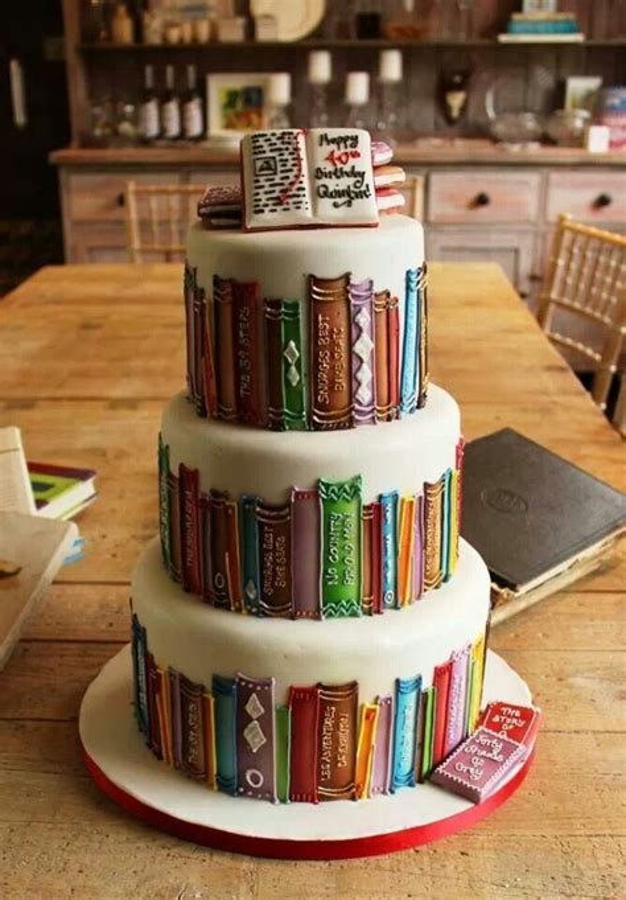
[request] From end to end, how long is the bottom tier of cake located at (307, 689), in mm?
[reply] I make the bottom tier of cake located at (307, 689) about 241 millimetres.
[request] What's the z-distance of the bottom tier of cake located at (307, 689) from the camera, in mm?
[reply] Roughly 1103 millimetres from the viewpoint.
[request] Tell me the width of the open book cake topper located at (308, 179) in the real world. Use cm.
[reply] Around 8.7 centimetres across.
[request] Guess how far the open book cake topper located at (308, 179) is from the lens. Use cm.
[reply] Its depth is about 108.7 centimetres.
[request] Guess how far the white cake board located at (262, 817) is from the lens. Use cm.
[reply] The white cake board located at (262, 817) sits about 111.5 centimetres away.
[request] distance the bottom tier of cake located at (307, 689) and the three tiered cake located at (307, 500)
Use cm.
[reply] My estimate is 12.9 centimetres.
